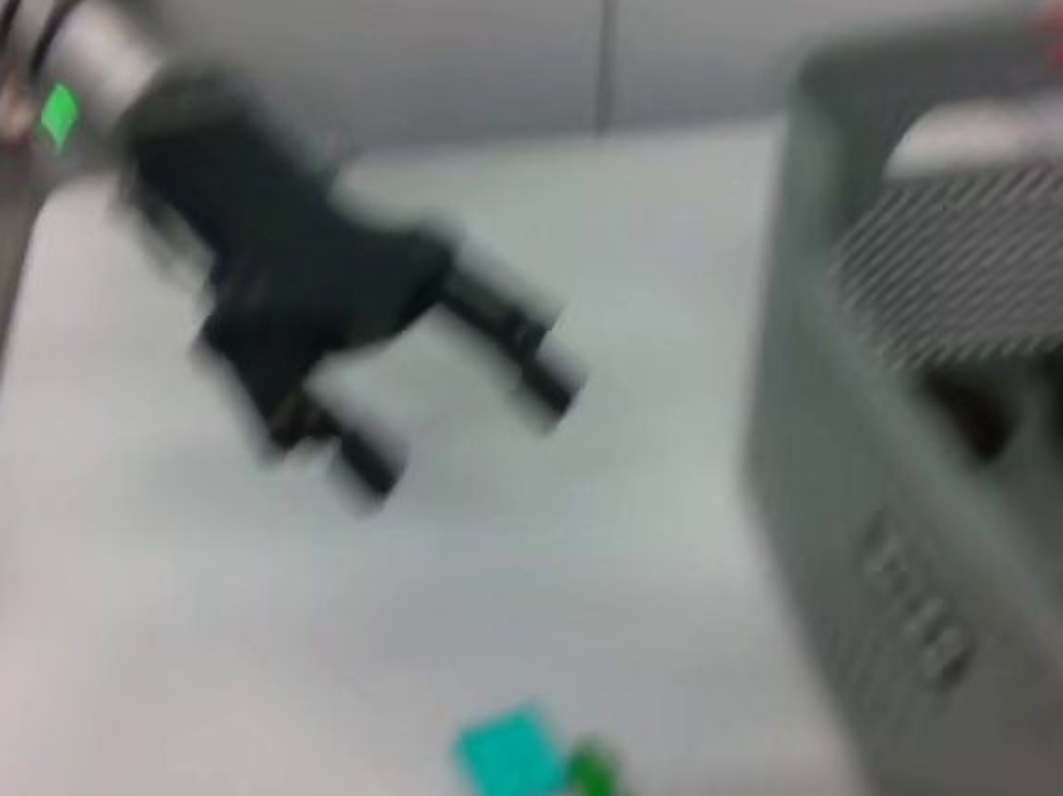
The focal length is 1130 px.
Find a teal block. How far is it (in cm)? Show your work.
Position in the image: (509, 761)
Opposite edges: (469, 784), (555, 741)
Size in the image = sqrt((555 - 469)^2 + (784 - 741)^2) = 96 px
Physical size: about 3.3 cm
Depth = focal length * physical size / size in the image = 1130 * 3.3 / 96 = 38.8 cm
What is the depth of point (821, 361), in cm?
38.1
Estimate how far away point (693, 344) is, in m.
0.550
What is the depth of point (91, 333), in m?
0.569
